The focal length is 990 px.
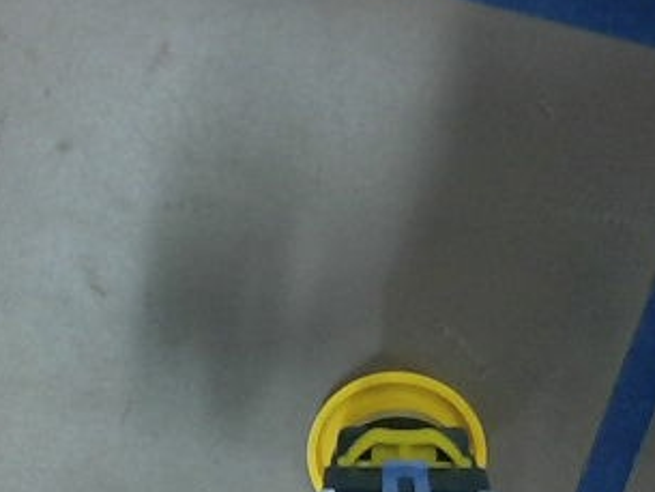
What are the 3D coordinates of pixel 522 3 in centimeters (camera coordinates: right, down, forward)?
(3.8, -4.8, 20.0)

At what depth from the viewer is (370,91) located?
0.205m

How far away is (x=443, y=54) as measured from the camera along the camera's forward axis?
0.667 feet

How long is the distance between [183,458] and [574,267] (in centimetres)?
9.7

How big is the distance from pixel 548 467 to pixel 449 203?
0.065 meters

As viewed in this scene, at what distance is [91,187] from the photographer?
211 millimetres

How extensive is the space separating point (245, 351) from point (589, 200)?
0.262 ft

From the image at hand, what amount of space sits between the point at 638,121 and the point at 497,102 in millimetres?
29

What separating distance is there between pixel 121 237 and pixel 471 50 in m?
0.083

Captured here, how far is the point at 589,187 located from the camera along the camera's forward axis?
209 mm

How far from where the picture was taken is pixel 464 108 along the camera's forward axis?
0.206 metres

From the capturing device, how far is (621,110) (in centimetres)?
20.5

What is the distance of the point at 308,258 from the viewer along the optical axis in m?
0.214

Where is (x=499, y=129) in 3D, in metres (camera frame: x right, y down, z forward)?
(0.035, -0.024, 0.206)

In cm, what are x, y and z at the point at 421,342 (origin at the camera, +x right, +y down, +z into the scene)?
(2.1, 2.1, 21.8)

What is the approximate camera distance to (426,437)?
0.201 meters

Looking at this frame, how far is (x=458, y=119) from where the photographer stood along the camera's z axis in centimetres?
20.6
